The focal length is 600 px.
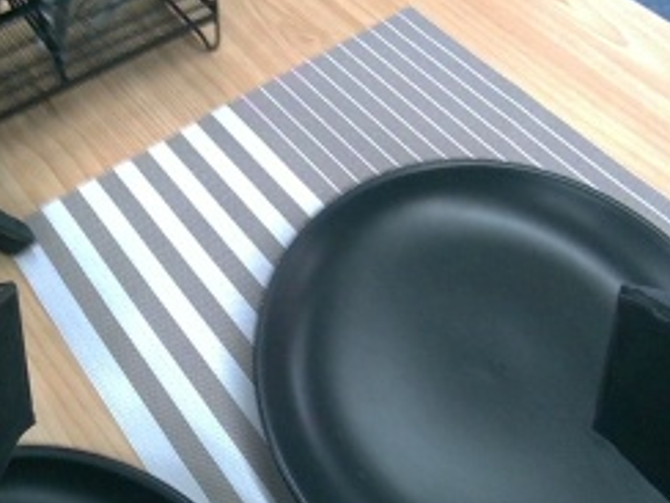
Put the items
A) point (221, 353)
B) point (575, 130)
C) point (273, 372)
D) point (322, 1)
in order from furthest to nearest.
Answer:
point (322, 1)
point (575, 130)
point (221, 353)
point (273, 372)

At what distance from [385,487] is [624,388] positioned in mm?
177

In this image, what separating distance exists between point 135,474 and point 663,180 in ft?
1.038

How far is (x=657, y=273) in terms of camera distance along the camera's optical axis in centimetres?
29.7

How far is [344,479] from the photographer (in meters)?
0.241

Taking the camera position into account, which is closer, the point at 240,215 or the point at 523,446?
the point at 523,446

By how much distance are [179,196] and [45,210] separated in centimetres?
7.4

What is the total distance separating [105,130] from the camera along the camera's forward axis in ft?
1.113

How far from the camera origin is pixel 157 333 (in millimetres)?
279

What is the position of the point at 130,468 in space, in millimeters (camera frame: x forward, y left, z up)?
(211, 76, -81)

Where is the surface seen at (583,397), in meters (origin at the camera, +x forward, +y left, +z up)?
(0.276, -0.108, -0.064)

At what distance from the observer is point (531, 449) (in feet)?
0.858

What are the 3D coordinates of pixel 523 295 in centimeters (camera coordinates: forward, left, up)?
(29.9, -8.8, -2.1)

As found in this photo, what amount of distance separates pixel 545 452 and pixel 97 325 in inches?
8.23

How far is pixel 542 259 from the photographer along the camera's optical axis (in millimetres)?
309

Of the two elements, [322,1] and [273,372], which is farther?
[322,1]

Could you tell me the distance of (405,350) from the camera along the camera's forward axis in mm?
279

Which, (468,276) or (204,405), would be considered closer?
(204,405)

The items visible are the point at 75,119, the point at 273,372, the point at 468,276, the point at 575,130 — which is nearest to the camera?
the point at 273,372

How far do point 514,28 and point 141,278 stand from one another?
292 mm

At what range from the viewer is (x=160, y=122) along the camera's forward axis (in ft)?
1.136

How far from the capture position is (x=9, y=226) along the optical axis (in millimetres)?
272

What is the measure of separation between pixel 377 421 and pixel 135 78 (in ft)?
0.828
